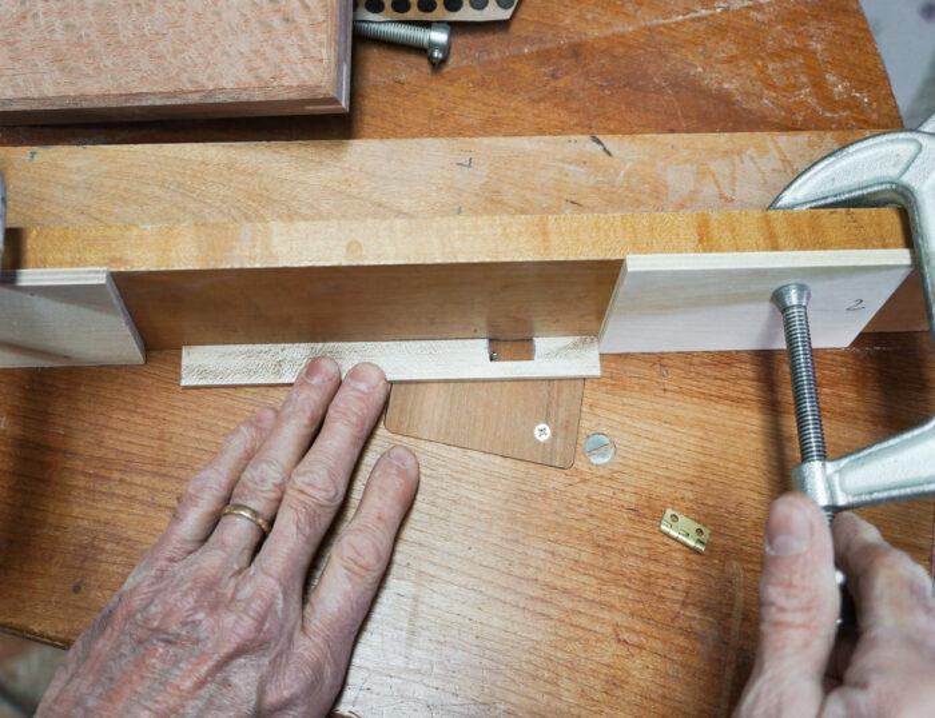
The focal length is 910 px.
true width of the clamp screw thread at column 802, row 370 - 10 mm.
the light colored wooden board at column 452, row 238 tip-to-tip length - 364 mm.
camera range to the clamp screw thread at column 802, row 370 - 372 mm.
